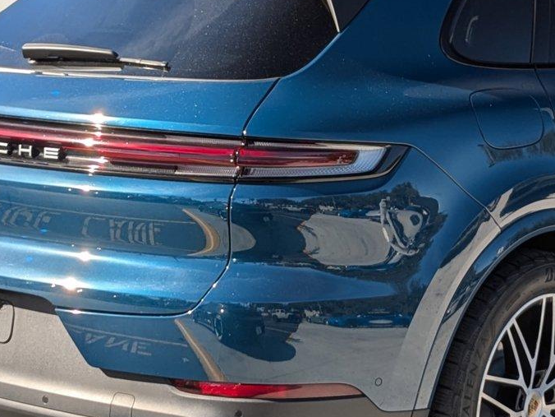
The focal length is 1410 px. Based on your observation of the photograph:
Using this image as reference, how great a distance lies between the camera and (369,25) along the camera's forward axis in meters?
3.37

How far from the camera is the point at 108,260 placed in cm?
326

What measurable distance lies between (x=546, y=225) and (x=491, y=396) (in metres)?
0.46

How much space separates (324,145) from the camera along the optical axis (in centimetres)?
314

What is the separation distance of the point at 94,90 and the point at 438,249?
89cm

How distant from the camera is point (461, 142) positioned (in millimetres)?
3364

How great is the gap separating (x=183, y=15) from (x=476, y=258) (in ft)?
3.02

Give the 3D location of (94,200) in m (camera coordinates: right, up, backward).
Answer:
(-0.41, 0.02, -3.26)

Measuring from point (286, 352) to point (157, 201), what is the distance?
0.44 metres

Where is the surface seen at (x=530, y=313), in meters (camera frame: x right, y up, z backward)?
(0.66, -0.27, -3.62)

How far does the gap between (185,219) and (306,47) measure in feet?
1.64

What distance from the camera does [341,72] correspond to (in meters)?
3.26

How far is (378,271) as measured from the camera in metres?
3.19

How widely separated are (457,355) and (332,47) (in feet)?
2.66

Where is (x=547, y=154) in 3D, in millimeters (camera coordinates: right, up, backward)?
(695, 139, -3585)

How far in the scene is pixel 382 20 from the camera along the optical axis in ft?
11.1

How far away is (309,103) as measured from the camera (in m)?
3.17

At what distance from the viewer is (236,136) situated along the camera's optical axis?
312cm
